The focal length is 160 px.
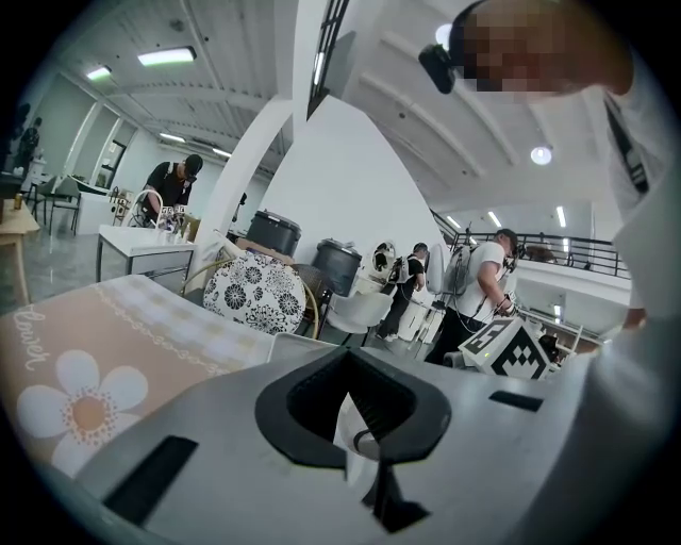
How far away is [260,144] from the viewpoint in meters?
1.276

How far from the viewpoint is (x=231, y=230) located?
2.588m

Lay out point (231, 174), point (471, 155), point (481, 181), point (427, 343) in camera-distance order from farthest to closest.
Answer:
point (481, 181), point (471, 155), point (427, 343), point (231, 174)

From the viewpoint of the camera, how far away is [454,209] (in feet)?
16.645

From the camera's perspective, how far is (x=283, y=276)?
0.659m

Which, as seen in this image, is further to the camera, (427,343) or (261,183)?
(261,183)

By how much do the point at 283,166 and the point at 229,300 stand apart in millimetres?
2342

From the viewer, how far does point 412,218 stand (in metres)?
2.833

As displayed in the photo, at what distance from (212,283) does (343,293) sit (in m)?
1.500

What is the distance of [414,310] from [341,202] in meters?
2.151

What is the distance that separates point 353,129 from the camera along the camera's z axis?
2242mm

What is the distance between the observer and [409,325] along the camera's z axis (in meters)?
2.602

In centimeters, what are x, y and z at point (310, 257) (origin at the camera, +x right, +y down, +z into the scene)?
(-49.3, -19.6, 235.4)

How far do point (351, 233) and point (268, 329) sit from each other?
2.158 metres

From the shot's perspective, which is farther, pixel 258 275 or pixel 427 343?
pixel 427 343

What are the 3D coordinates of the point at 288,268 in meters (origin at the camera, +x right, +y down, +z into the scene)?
(-0.238, -0.006, 0.682)

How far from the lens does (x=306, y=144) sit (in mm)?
2106
